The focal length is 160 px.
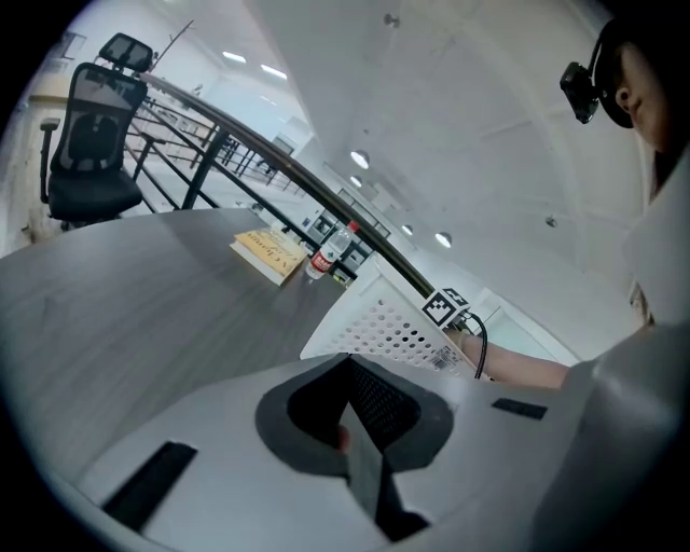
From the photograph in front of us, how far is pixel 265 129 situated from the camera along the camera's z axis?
3.57 m

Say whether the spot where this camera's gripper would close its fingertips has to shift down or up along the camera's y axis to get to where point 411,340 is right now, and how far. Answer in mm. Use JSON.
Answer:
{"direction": "down", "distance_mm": 37}

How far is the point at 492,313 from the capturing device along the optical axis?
147.22 inches

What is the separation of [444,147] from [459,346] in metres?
4.11

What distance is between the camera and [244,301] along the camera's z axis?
10.76 inches

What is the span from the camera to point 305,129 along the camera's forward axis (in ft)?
12.70

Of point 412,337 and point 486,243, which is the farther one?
point 486,243

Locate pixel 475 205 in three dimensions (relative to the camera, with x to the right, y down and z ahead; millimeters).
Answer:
(3126, -1664, 3202)

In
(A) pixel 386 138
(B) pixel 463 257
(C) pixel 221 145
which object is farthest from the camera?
(B) pixel 463 257

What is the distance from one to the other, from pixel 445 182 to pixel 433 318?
4.59 m

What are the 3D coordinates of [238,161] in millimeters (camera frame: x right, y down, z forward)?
(-2529, -2625, 2942)

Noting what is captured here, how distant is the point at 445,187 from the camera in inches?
140.87

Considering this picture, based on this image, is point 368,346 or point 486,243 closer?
point 368,346

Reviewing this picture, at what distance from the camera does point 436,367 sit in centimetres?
21.2

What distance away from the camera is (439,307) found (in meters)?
0.30

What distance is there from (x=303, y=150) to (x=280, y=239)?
541.5cm

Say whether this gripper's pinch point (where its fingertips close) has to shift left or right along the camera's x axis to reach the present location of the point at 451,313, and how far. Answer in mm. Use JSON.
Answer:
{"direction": "right", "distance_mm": 190}

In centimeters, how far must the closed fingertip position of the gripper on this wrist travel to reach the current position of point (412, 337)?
12.6

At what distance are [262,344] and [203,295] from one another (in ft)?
0.41

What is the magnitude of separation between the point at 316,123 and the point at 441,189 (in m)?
3.63

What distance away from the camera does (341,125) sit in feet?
11.53

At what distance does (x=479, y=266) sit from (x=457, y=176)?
3080 millimetres

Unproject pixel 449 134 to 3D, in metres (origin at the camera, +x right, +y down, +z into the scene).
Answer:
(1.989, -2.737, 2.300)

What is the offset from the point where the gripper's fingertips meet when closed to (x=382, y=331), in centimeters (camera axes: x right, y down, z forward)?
(3.8, 2.4, 9.8)

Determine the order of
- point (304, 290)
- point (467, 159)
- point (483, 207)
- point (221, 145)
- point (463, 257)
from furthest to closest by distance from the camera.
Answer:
1. point (463, 257)
2. point (483, 207)
3. point (467, 159)
4. point (221, 145)
5. point (304, 290)

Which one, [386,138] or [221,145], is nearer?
[221,145]

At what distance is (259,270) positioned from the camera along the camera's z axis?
1.211 ft
